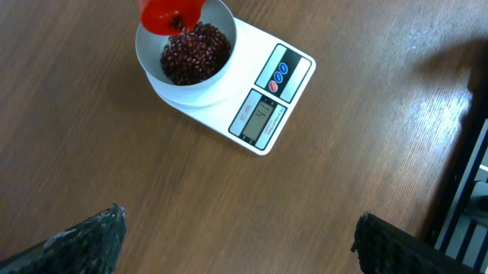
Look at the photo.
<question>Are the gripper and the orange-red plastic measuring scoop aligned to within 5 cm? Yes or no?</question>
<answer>no</answer>
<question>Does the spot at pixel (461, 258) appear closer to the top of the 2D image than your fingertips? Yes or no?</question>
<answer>No.</answer>
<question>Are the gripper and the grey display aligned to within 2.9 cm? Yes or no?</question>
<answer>no</answer>
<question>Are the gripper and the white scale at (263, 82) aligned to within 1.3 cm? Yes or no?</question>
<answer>no</answer>
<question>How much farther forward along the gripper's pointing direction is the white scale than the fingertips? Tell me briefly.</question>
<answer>Around 27 cm to go.</answer>
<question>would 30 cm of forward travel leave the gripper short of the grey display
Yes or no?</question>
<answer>no</answer>
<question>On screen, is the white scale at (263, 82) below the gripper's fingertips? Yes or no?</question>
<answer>No.</answer>
